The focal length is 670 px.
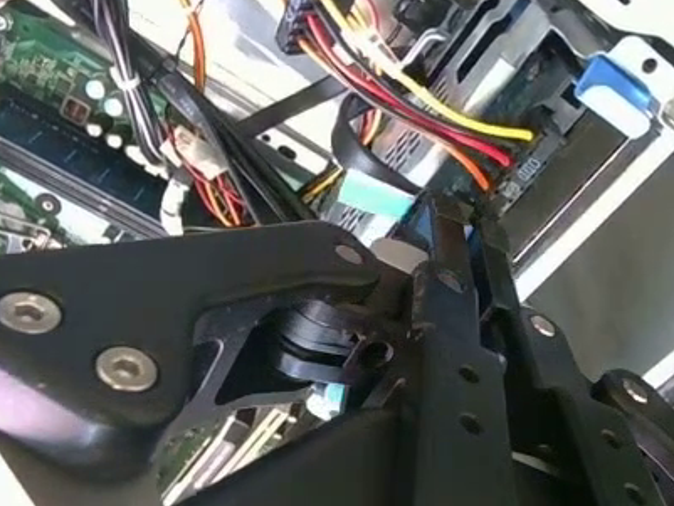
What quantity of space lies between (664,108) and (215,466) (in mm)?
261

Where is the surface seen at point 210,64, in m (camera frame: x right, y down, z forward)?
(-0.055, -0.084, 0.308)

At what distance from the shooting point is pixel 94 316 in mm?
79

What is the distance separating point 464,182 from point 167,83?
0.434 feet

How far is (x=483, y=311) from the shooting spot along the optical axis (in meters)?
0.125

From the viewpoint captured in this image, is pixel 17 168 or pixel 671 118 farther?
pixel 17 168

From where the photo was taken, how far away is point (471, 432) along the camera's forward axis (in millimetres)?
81

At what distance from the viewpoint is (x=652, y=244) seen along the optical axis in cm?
22.2

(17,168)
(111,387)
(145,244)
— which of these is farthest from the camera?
(17,168)

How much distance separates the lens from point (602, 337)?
9.04 inches

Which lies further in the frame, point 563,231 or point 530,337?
point 563,231

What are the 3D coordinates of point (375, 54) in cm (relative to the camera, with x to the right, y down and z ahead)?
(0.9, -4.5, 15.3)

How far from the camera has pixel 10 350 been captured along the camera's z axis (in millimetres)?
70

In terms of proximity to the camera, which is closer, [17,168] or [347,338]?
[347,338]

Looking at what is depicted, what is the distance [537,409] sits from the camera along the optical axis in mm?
100

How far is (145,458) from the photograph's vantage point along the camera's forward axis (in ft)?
0.237

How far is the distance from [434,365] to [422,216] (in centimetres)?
6.6

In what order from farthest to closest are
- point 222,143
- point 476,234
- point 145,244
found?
point 222,143
point 476,234
point 145,244

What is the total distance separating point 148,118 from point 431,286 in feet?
0.535

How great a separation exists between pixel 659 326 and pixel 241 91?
0.684 feet

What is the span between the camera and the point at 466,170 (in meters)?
0.157

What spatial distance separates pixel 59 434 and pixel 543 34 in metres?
0.125

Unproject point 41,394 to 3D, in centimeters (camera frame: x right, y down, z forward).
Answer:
(-2.9, 1.4, 6.8)
